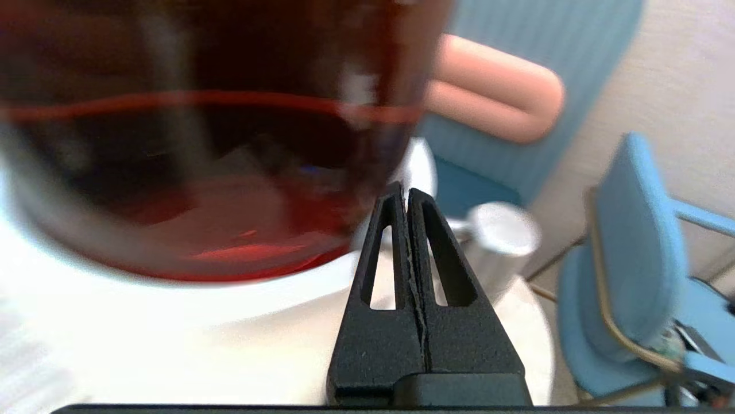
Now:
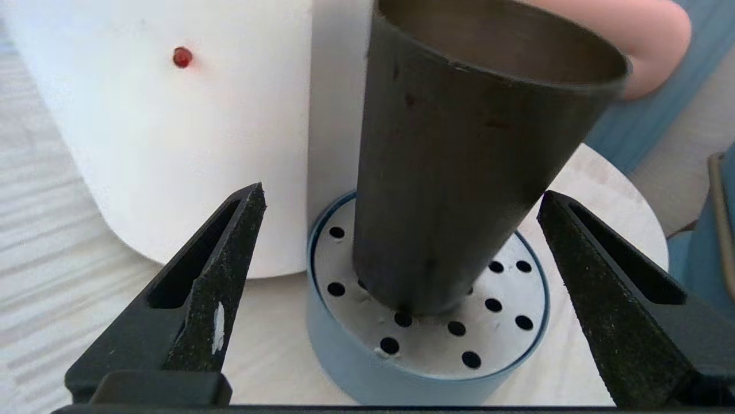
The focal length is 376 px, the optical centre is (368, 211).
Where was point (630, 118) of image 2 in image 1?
[527, 156]
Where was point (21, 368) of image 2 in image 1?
out of view
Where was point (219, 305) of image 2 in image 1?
on the gripper
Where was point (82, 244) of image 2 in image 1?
out of view
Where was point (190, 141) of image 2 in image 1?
out of view
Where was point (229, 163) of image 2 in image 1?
out of view
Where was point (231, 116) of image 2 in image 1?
out of view
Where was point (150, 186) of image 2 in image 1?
out of view
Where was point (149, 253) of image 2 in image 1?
out of view
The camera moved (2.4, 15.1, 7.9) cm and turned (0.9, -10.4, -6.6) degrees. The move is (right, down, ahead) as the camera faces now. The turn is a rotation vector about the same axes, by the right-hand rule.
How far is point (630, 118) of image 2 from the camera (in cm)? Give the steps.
Same point in image 1: (527, 156)
Lens distortion: small
With the camera's turn undone = (527, 156) rotated by (-0.9, 10.4, 6.6) degrees = (620, 181)
Shift in y = 181 - 118 = 63 px
Pixels from centre = 181 - 211 = -30 px
Depth = (focal length · move down - pixels from centre · move ahead) / shift = (376 · 15.1 - (-30) · 7.9) / 63 = (5677.6 - (-237)) / 63 = 5914.6 / 63 = 93.9 cm
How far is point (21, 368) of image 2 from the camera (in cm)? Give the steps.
Same point in image 1: out of view, so can't triangulate
Depth ≈ 17.7 cm
